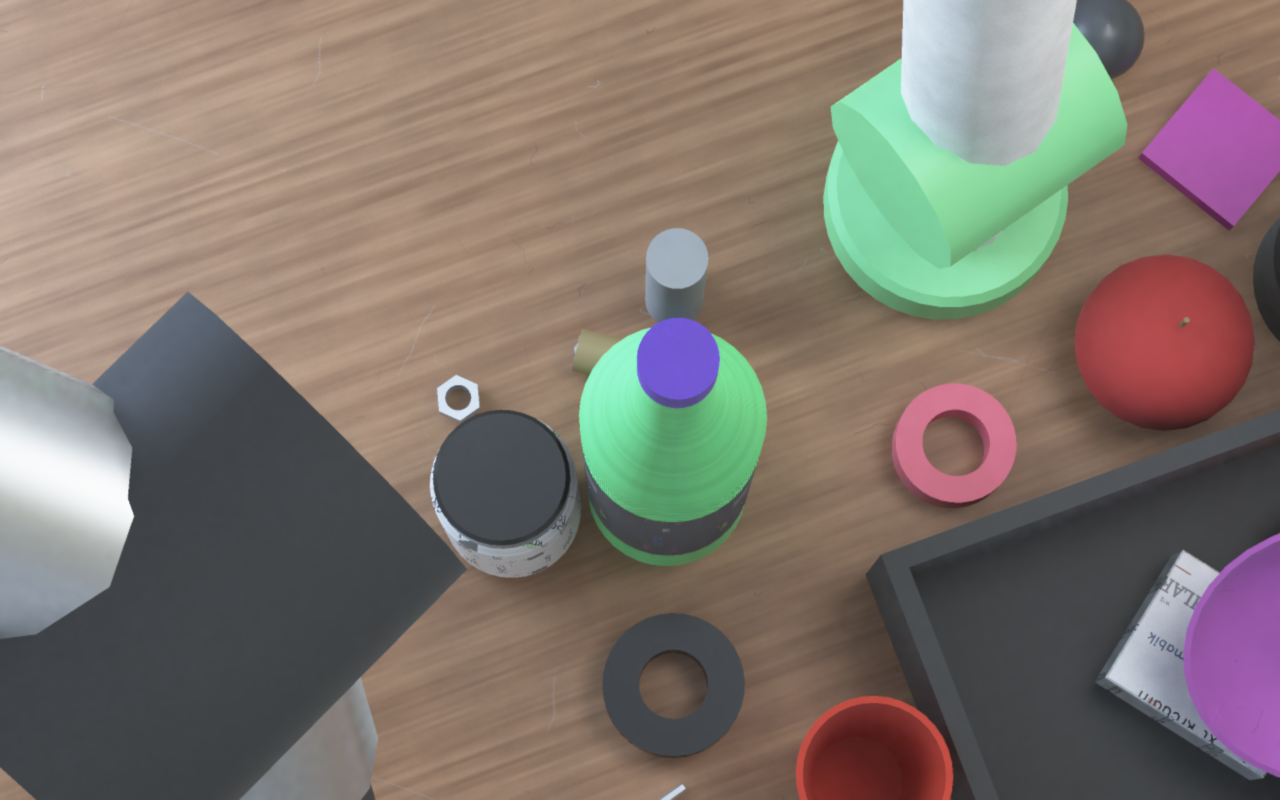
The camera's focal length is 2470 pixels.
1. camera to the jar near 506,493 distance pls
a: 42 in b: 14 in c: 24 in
a
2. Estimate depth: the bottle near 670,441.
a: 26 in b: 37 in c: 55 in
b
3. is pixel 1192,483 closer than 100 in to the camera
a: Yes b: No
a
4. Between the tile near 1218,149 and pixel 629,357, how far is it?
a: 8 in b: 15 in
b
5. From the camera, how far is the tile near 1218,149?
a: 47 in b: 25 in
a
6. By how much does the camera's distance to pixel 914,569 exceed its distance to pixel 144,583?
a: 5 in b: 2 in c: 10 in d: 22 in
d
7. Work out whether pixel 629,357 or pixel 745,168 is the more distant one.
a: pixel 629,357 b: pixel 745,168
b
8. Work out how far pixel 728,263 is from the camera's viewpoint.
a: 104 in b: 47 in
b
